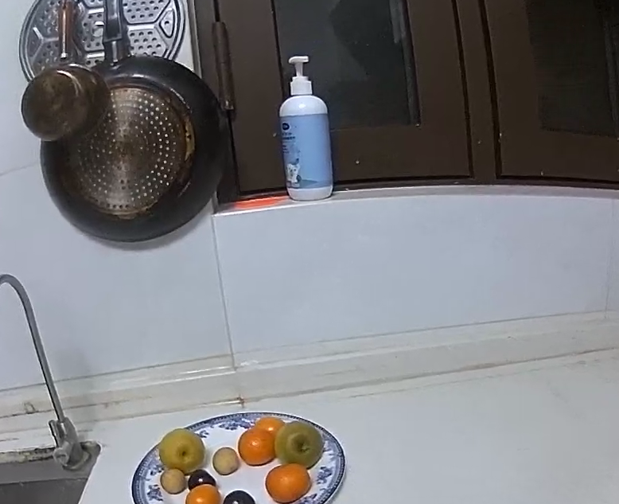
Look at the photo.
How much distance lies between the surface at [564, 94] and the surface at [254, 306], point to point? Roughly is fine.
roughly 24 inches
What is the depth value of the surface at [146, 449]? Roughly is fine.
roughly 21 inches
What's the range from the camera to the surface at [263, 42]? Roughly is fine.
roughly 25 inches
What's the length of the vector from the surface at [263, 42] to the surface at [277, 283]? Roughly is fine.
roughly 13 inches
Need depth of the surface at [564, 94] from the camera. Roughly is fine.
roughly 27 inches
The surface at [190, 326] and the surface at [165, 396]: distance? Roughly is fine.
roughly 4 inches
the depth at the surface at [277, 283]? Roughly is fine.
roughly 25 inches
